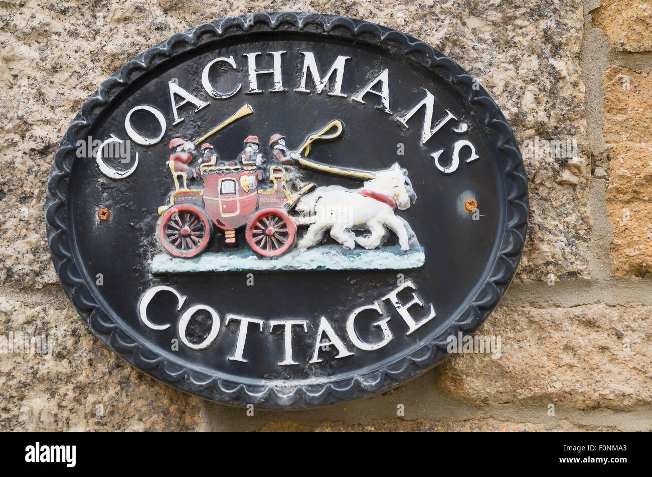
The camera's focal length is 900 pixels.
### Does the oval sign near (287, 208) measure wider than 71 cm across?
[A] Yes
[B] No
B

